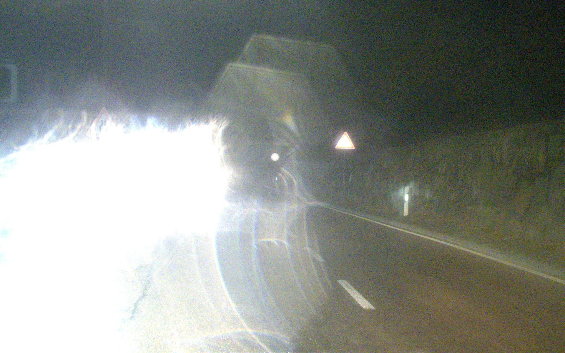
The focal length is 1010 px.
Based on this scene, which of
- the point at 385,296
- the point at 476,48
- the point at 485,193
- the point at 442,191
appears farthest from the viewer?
the point at 476,48

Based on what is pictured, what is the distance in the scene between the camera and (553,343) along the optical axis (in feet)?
28.9

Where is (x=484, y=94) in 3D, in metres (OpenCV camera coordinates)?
(7.78, -2.95, 38.42)

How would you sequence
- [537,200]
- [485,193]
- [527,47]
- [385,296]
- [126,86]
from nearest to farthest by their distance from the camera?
[385,296], [537,200], [485,193], [126,86], [527,47]

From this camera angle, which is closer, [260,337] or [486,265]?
[260,337]

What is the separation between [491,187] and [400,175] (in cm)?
1192

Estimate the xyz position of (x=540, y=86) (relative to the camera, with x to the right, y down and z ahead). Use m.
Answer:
(8.52, -2.81, 33.08)

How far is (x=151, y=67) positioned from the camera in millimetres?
25200

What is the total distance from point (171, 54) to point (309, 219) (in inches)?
770

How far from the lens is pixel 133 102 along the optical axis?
25.3m

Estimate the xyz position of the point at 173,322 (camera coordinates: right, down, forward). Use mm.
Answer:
(-1074, 1494, 10145)

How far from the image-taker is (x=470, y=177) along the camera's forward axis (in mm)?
25443

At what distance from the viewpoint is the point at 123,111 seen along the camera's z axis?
25243 mm

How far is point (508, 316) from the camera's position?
430 inches

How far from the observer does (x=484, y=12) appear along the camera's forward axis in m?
36.6

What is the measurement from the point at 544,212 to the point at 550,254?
7.33 ft

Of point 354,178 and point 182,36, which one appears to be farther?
point 354,178

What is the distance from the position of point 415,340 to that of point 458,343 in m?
0.40

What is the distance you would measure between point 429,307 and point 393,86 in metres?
38.2

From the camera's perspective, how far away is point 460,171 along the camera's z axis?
26478mm

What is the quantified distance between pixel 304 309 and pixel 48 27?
50.5 ft

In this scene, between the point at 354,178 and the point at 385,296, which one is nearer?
the point at 385,296

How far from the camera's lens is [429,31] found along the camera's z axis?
46548 mm
